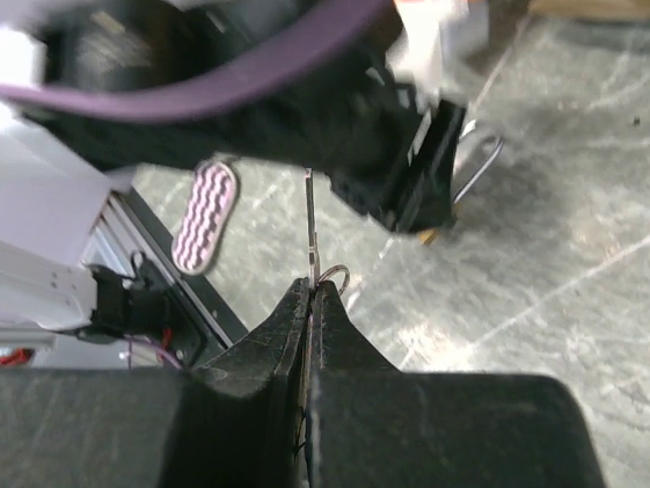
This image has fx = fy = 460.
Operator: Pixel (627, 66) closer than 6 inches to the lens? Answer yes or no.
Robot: No
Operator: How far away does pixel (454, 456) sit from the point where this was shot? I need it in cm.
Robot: Roughly 3.0 centimetres
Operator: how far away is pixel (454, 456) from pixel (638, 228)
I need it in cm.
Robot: Roughly 36.0 centimetres
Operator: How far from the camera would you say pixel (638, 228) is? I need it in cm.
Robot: Roughly 31.8 centimetres
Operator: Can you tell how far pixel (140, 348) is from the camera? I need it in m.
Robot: Roughly 0.663 metres
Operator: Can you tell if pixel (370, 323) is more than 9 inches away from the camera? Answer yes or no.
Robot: Yes
